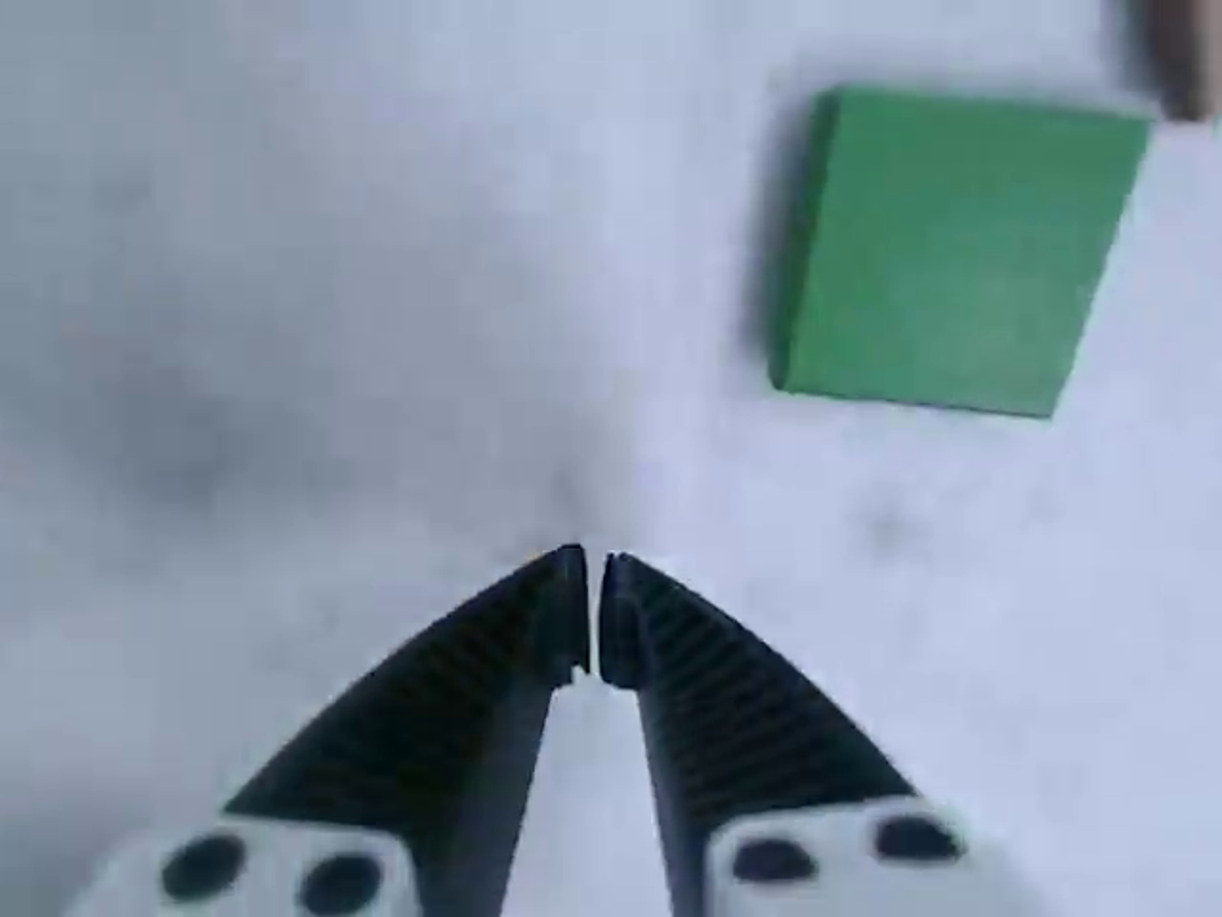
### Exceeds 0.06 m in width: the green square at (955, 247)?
No

